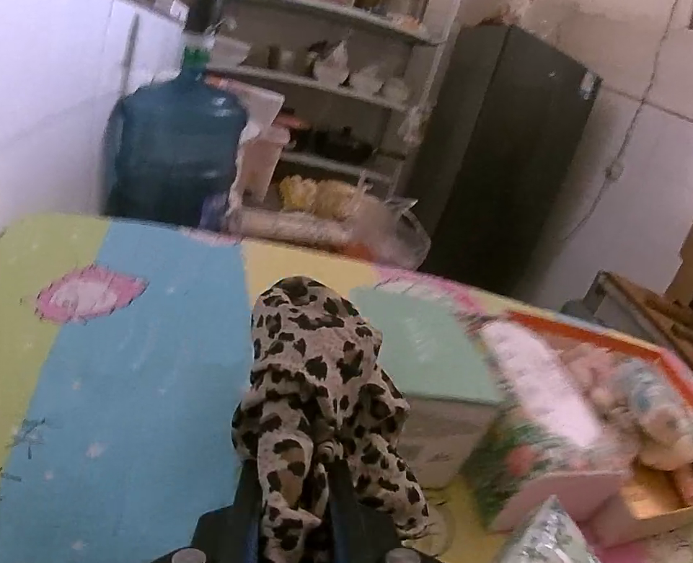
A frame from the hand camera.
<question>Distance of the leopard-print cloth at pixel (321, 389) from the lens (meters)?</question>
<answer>about 0.110m</answer>
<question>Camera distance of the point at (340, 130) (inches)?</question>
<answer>about 80.0in</answer>
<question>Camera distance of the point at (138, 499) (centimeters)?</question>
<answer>about 16.1cm</answer>
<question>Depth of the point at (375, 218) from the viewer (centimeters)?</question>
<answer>about 112.4cm</answer>
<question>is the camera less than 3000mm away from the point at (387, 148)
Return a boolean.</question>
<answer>true</answer>
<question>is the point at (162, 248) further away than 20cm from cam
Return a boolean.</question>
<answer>true</answer>
